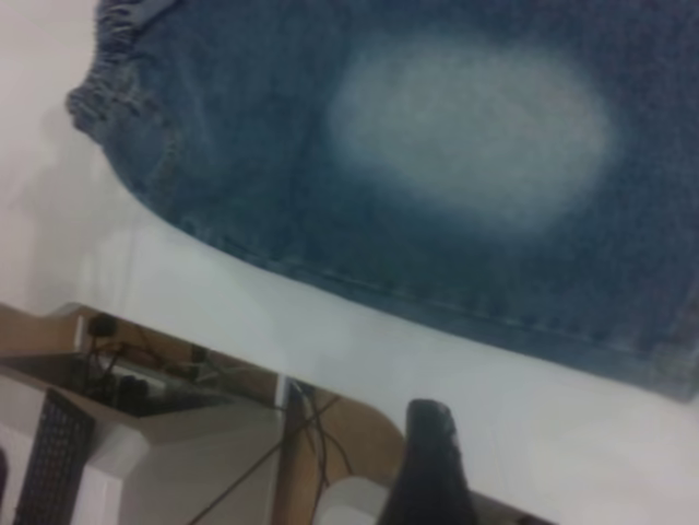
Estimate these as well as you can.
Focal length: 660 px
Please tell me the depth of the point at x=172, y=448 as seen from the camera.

about 45.9 inches

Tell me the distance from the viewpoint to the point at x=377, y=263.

about 15.8 inches

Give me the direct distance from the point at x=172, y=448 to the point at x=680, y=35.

about 41.6 inches

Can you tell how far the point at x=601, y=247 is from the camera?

about 13.0 inches

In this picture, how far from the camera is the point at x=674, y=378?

about 12.2 inches

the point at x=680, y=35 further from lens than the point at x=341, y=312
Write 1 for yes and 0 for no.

0

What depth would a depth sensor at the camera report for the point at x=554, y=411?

about 13.4 inches

